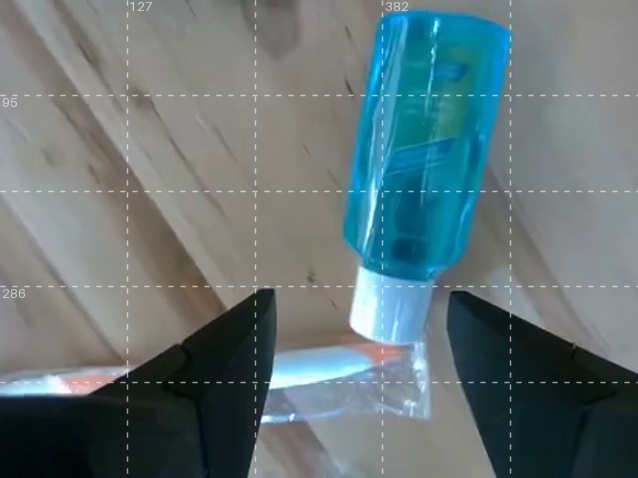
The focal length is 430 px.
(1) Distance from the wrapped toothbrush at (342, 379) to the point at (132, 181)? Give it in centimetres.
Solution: 9.7 centimetres
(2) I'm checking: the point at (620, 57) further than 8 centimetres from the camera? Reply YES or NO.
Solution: YES
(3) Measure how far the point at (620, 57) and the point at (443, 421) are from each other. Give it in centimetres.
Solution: 12.8 centimetres
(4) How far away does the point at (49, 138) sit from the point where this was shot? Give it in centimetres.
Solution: 14.1 centimetres
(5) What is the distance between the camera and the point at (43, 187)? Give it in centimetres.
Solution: 14.4 centimetres
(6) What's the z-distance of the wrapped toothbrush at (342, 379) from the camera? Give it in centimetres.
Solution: 14.8 centimetres
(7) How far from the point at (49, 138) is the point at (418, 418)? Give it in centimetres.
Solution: 15.6 centimetres
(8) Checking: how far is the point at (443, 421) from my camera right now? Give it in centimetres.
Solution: 14.9 centimetres
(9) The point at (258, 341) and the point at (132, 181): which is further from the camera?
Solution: the point at (132, 181)
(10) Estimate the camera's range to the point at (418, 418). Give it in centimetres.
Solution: 14.9 centimetres
